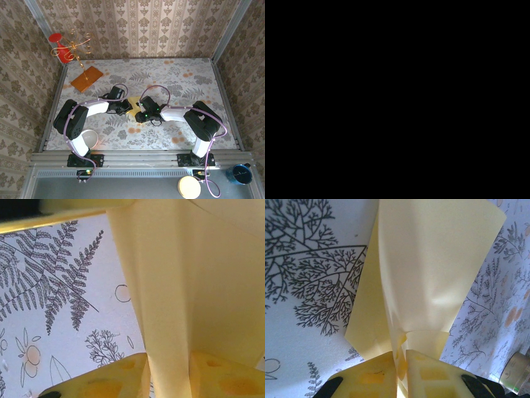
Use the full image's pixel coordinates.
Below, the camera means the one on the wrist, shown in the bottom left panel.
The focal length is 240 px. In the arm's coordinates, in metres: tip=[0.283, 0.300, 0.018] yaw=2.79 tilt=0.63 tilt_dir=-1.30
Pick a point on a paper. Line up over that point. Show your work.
Paper: pixel (234, 247)
Spot straight below the gripper: (174, 361)
Offset right in the image ~ 0.025 m
Offset up in the image ~ 0.043 m
Image right, in the arm's axes = (cos(yaw), sin(yaw)) = (cos(2.79), sin(2.79)) = (-0.939, 0.344)
Image up, in the arm's axes = (-sin(yaw), cos(yaw)) = (-0.344, -0.939)
Move = offset right * image right + offset up * image up = 0.025 * (-0.939, 0.344) + 0.043 * (-0.344, -0.939) = (-0.038, -0.032) m
Goal = tip + move = (0.283, 0.300) + (-0.038, -0.032) = (0.245, 0.268) m
Length of the move = sqrt((-0.038)**2 + (-0.032)**2) = 0.050 m
Lined up before the move (within 0.02 m)? 0.050 >= 0.02, so no
